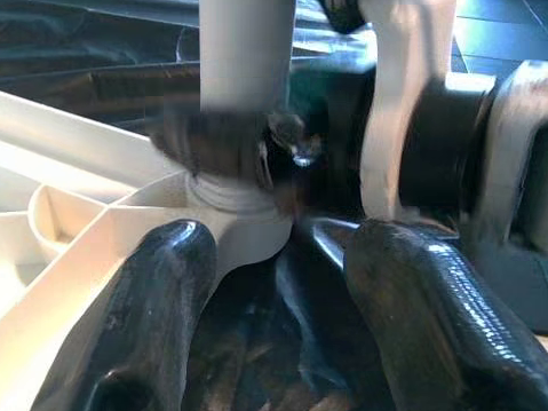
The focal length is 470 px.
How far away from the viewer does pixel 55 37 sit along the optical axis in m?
0.367

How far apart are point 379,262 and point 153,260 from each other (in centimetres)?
4.1

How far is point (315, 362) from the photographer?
0.581 ft

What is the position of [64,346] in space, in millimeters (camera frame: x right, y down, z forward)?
(-29, 20, 62)

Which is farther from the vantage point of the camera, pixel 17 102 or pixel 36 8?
pixel 36 8

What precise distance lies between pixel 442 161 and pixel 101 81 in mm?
262

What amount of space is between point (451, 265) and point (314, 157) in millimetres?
91

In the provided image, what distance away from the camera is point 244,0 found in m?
0.148

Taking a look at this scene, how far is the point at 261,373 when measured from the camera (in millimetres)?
172

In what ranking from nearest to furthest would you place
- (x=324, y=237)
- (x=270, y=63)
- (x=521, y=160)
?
1. (x=521, y=160)
2. (x=270, y=63)
3. (x=324, y=237)

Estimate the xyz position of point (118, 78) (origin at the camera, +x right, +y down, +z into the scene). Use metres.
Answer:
(-0.111, -0.091, 0.323)

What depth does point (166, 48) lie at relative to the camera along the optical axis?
0.364m

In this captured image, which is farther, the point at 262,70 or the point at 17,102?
the point at 17,102

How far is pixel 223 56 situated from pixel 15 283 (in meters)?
0.123

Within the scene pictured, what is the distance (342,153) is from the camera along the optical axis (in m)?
0.151

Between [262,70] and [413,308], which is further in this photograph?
[262,70]

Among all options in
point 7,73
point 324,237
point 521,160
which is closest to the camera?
point 521,160

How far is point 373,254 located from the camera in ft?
0.291

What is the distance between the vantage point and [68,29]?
0.379 meters

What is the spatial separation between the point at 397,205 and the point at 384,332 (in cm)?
7.0

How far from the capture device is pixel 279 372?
6.82 inches

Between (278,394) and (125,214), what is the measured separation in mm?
93

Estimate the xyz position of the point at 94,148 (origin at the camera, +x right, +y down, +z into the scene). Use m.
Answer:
(-0.091, -0.029, 0.229)
